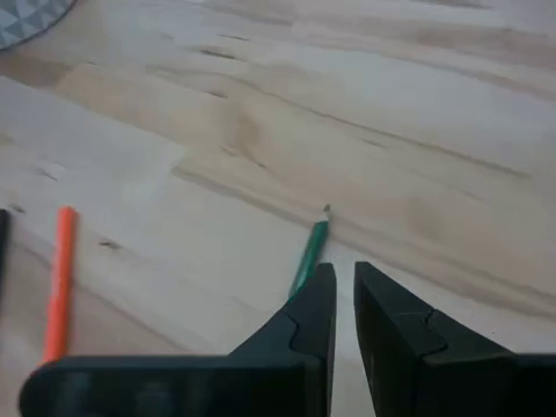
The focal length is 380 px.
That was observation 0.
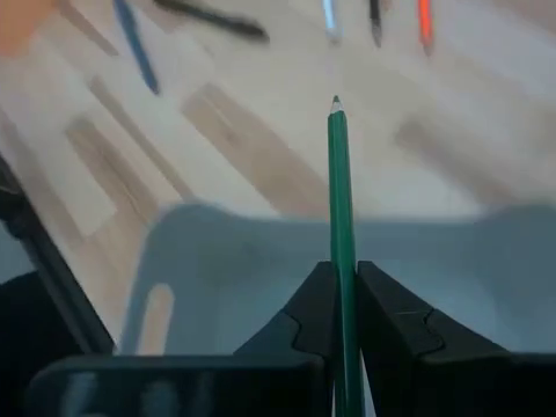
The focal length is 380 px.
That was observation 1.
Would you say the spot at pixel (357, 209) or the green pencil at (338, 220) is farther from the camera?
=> spot at pixel (357, 209)
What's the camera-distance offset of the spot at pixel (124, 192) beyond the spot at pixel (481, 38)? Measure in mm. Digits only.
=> 51
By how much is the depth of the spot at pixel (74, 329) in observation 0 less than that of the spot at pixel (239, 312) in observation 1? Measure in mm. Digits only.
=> 57
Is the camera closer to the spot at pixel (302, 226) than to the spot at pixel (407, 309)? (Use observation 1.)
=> No
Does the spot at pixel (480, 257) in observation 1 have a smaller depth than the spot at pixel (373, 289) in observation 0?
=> No
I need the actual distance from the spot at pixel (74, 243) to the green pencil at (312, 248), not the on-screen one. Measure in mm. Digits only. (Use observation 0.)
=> 135
